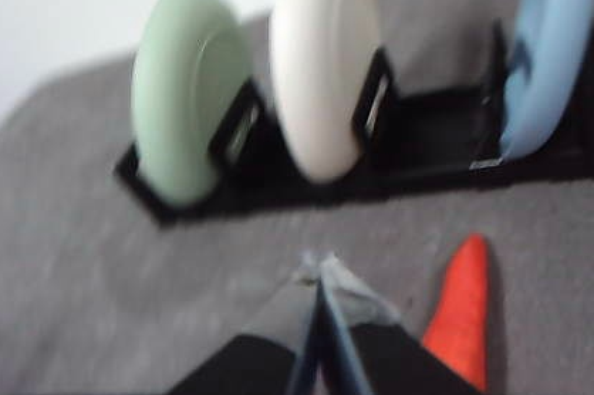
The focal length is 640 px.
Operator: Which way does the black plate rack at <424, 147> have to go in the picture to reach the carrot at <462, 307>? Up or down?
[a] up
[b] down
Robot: [b]
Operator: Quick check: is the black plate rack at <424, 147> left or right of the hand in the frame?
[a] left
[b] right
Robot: [b]
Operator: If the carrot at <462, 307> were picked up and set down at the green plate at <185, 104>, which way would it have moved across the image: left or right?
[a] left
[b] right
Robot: [a]
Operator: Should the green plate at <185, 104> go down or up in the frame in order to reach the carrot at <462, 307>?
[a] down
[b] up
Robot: [a]
